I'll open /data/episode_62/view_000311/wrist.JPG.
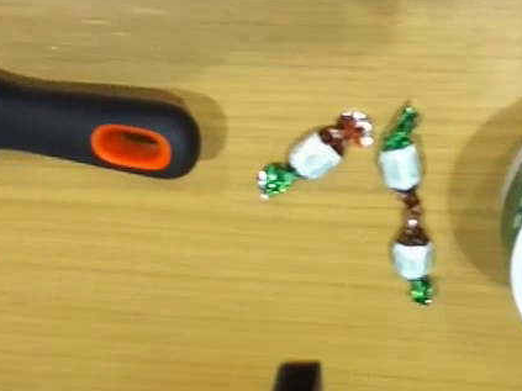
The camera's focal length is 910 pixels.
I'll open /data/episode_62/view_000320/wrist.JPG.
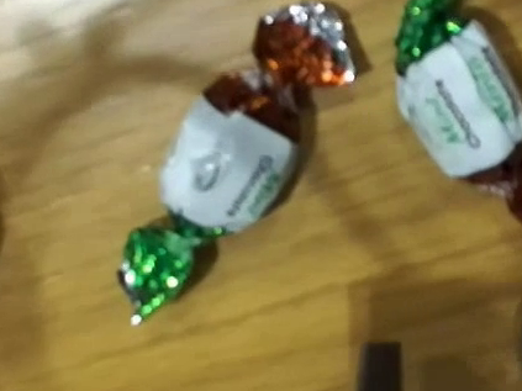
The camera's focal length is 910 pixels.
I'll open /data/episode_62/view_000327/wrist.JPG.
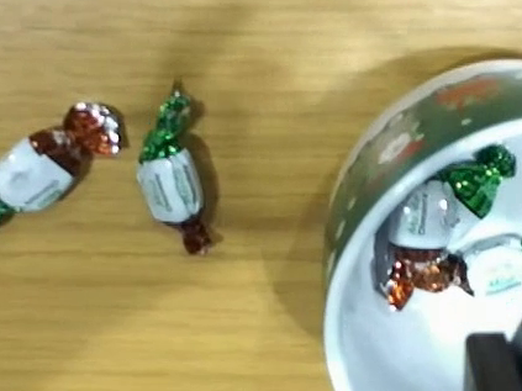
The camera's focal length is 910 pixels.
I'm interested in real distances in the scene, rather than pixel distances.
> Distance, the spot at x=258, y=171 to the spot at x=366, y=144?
Straight line: 0.057 metres.
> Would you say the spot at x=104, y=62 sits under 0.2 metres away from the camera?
No.
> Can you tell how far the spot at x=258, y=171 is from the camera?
0.308 metres or so.
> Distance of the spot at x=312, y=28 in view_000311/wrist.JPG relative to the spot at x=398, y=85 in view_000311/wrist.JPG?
I get 0.050 metres.
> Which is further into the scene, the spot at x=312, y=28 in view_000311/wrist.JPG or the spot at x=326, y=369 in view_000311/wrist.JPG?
Farther: the spot at x=326, y=369 in view_000311/wrist.JPG
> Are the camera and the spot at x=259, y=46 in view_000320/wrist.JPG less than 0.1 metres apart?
No.
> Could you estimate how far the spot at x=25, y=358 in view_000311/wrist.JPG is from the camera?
0.543 metres or so.
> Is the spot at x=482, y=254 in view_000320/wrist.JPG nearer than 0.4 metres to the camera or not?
Yes.
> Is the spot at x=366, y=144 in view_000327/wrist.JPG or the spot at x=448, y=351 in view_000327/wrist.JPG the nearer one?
The spot at x=366, y=144 in view_000327/wrist.JPG is nearer the lens.
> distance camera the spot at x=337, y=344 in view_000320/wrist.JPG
Roughly 0.180 metres from the viewpoint.
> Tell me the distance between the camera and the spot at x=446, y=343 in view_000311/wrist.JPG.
I'd estimate 0.513 metres.
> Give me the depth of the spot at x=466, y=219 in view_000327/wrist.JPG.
It's roughly 0.296 metres from the lens.
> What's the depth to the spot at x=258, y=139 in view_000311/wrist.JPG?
Somewhere near 0.469 metres.
